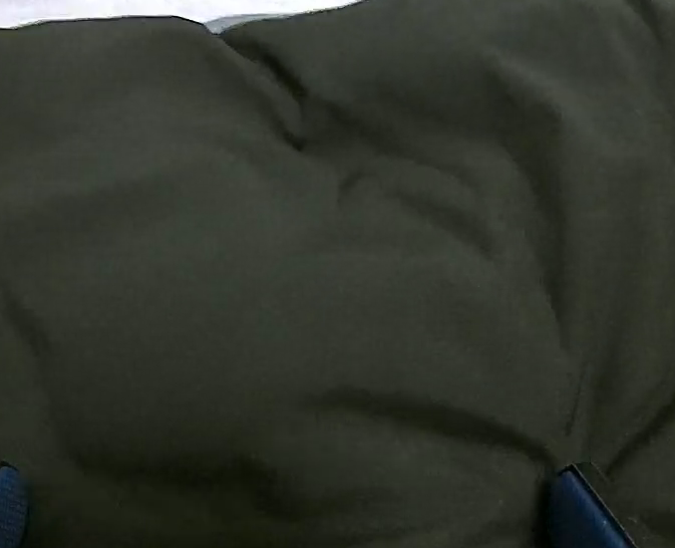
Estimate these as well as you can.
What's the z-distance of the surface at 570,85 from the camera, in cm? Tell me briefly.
The surface at 570,85 has a depth from the camera of 15 cm.

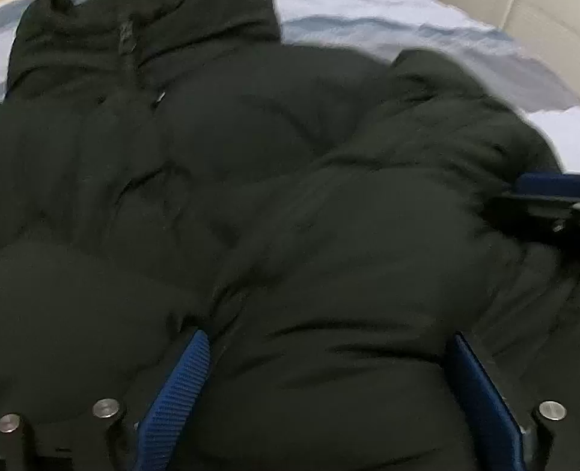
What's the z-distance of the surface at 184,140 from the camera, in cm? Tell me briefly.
The surface at 184,140 has a depth from the camera of 21 cm.

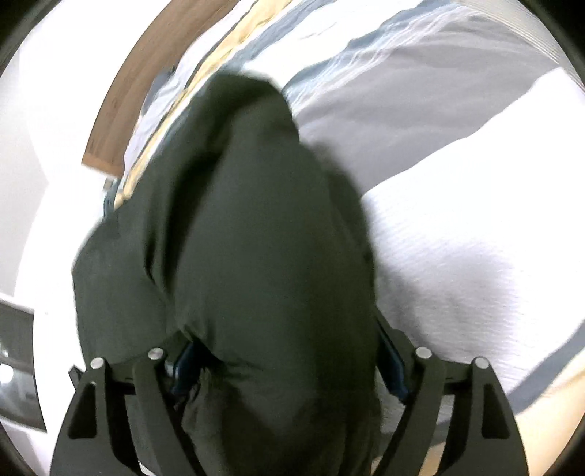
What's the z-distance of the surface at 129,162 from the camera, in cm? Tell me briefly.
The surface at 129,162 has a depth from the camera of 110 cm.

